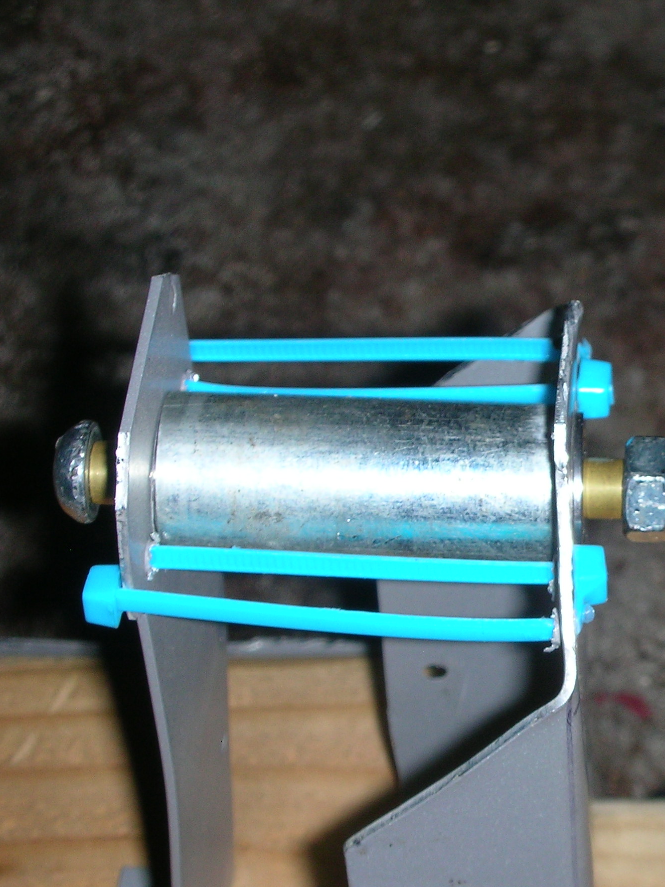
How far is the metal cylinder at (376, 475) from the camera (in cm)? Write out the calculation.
Opposite edges: (153, 467), (552, 485)
Actual span ≈ 4.5 cm
Apparent span = √((552 - 153)² + (485 - 467)²) = 399 px
Focal length ≈ 2980 px
Depth = focal length × actual span / apparent span = 2980 × 4.5 / 399 = 33.6 cm
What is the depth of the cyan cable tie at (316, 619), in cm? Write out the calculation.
Opposite edges: (83, 601), (552, 619)
Actual span ≈ 5.0 cm
Apparent span = √((552 - 83)² + (619 - 601)²) = 469 px
Depth = focal length × actual span / apparent span = 2980 × 5.0 / 469 = 31.8 cm
